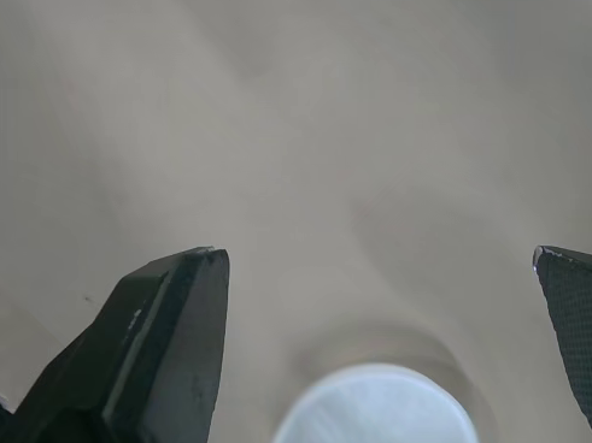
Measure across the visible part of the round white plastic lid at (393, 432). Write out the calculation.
Real size ≈ 6.8 cm
Endpoints: (276, 432), (476, 432)
Size in pixels = 476 - 276 = 200 px
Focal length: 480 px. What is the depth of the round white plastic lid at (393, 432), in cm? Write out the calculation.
Depth = focal length * real size / size in pixels = 480 * 6.8 / 200 = 16.3 cm
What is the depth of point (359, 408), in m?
0.16
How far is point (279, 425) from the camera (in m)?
0.16
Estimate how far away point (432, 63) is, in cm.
15.0
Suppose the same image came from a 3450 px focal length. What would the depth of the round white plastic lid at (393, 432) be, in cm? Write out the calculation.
Depth = focal length * real size / size in pixels = 3450 * 6.8 / 200 = 117.3 cm
